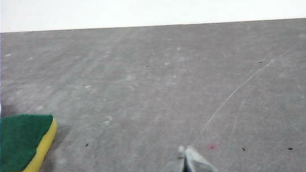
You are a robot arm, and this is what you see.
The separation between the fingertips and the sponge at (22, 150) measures 23.1 cm.
